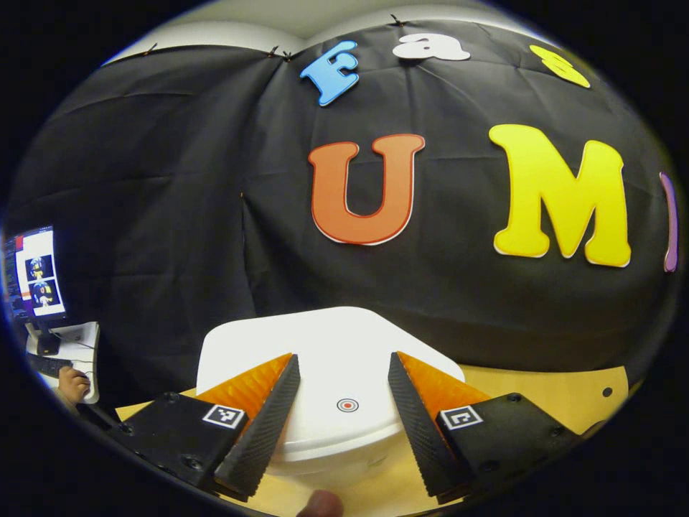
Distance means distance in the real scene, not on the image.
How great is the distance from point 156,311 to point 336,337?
28.31 inches

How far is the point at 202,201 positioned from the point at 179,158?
0.193 metres

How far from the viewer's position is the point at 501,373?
15.92 inches

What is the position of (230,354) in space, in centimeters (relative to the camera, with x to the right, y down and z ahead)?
(-10.0, 9.2, 16.5)

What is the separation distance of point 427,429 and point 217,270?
0.755 m

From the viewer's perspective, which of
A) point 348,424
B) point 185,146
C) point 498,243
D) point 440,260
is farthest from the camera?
point 185,146

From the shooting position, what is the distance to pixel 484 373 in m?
0.419

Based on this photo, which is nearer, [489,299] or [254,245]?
[489,299]

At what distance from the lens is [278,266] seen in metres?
0.689

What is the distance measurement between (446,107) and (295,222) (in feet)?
1.686

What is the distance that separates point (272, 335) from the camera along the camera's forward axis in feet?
0.659

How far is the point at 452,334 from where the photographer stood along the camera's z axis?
45.4cm

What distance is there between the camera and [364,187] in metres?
0.514

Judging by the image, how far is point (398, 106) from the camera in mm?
437

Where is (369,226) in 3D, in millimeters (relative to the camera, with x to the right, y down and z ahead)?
(56, -83, 516)

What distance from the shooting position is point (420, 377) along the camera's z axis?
10.5 centimetres

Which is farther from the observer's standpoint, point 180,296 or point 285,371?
point 180,296

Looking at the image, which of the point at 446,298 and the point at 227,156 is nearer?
the point at 446,298

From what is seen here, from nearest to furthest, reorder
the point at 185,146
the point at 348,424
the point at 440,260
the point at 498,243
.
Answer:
the point at 348,424, the point at 498,243, the point at 440,260, the point at 185,146

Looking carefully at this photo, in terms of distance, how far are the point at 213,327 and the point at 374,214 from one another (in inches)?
26.36

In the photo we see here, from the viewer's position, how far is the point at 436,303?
45.8 centimetres

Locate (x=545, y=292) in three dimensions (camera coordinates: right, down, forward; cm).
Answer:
(39.6, 7.2, 32.1)

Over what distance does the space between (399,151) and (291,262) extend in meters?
0.438
